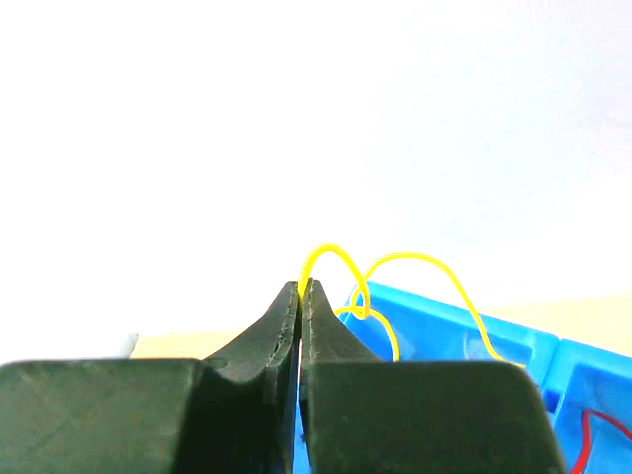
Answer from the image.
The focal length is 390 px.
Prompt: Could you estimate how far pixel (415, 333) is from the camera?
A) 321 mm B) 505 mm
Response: A

